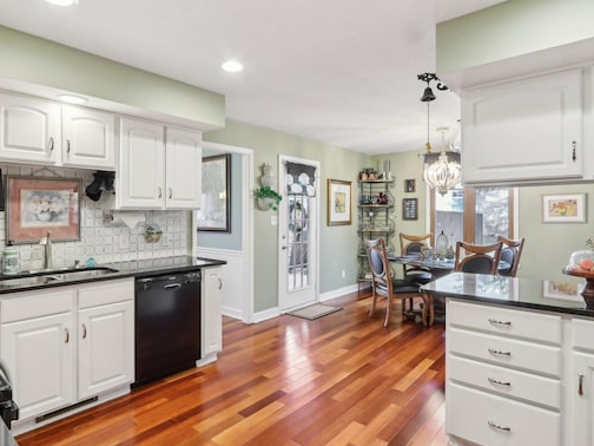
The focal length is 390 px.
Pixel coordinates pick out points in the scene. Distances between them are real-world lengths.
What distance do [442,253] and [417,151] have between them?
6.94 ft

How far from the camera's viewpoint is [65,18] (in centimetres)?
204

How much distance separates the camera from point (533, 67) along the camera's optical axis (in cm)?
208

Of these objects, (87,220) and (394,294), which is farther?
(394,294)

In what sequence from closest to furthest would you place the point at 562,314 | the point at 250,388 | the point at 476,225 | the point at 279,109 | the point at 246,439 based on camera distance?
the point at 562,314, the point at 246,439, the point at 250,388, the point at 279,109, the point at 476,225

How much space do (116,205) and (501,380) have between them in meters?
2.74

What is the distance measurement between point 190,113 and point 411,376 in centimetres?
279

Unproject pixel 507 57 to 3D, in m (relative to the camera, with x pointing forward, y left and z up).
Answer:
(1.97, -1.05, 0.83)

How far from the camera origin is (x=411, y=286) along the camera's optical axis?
4.73 metres

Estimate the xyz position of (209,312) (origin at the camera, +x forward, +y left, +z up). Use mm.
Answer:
(3292, 757, -761)

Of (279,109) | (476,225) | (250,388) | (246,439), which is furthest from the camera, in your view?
(476,225)

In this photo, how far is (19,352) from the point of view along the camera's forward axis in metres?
2.18

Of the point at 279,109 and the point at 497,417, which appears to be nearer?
the point at 497,417

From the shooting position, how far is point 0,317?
209cm

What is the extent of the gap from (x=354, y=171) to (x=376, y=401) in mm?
4256

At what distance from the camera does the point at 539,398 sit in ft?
6.39

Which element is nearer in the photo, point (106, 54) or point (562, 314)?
point (562, 314)

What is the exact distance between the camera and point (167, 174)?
3197 millimetres

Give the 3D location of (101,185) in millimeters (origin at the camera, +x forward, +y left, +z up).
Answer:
(2928, 1524, 290)

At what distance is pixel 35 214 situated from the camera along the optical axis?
8.81 feet

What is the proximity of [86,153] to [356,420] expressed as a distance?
101 inches

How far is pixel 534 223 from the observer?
5186mm

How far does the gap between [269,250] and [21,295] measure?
2949mm
